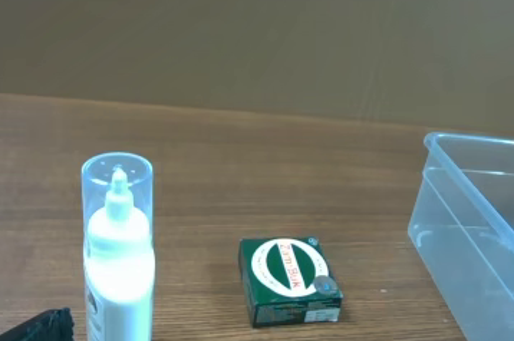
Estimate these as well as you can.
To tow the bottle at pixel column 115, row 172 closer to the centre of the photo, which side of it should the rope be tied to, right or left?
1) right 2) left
1
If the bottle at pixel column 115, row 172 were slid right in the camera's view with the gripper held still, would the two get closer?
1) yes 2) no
1
